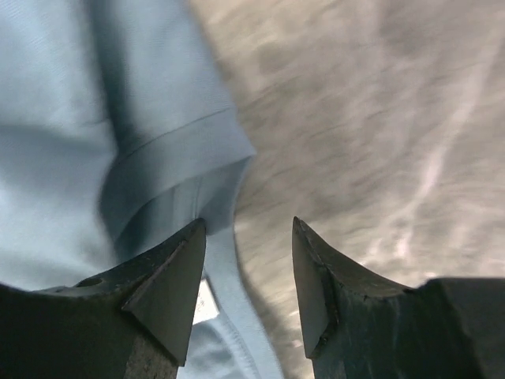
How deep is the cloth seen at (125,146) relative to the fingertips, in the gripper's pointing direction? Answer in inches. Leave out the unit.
0.6
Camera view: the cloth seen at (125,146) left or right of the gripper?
left
